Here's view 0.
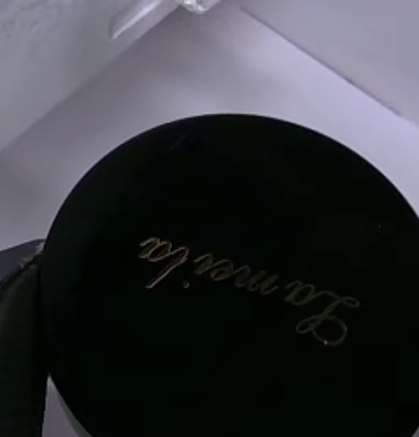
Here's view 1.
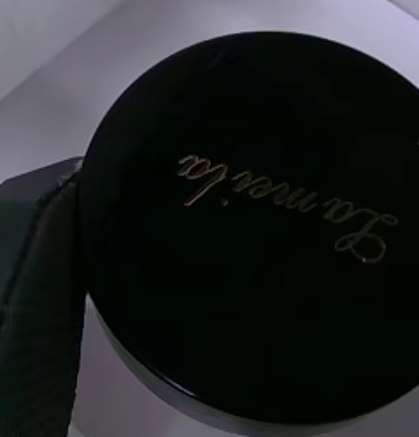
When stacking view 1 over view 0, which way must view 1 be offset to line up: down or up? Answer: down
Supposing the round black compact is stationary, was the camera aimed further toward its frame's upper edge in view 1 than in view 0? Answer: no
